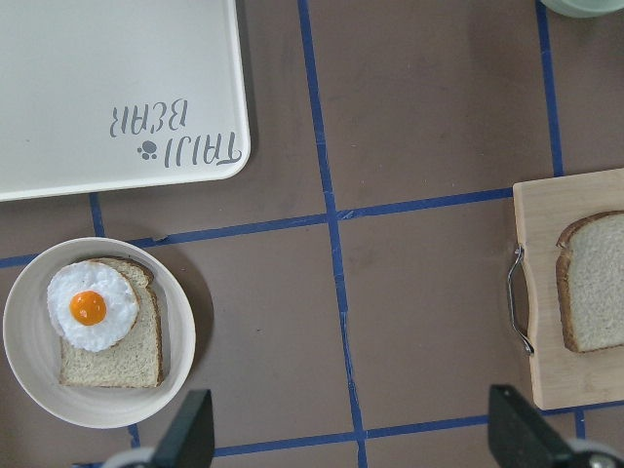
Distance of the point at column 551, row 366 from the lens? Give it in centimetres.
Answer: 46.3 centimetres.
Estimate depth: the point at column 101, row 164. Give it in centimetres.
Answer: The point at column 101, row 164 sits about 46.7 centimetres away.
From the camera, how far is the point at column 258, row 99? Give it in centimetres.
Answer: The point at column 258, row 99 sits about 45.9 centimetres away.
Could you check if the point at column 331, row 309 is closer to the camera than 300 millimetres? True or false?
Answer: False
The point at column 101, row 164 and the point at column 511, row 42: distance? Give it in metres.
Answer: About 0.435 metres apart.
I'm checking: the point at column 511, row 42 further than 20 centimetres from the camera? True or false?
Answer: True
